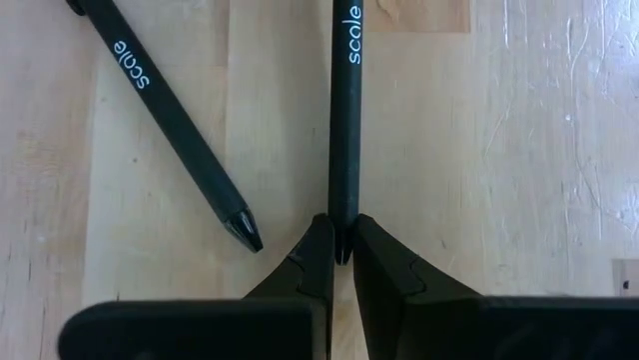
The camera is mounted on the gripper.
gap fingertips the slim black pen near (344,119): 40mm
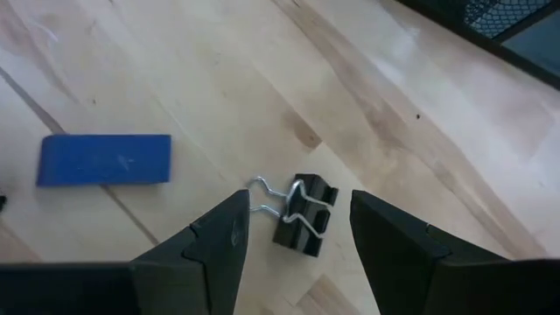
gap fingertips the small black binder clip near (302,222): 17mm
